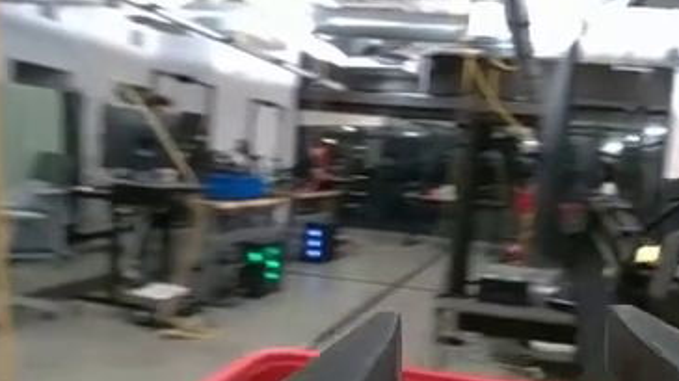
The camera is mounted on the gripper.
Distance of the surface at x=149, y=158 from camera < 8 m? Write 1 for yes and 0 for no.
1
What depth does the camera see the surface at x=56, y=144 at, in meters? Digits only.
5.48
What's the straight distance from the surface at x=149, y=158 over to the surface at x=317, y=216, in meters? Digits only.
2.07
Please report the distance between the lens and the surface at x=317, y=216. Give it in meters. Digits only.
6.14
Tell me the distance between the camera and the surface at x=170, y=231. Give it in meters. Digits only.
4.57
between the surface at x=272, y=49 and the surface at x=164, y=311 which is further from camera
surface at x=272, y=49
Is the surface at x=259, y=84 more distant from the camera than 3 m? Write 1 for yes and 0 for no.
1
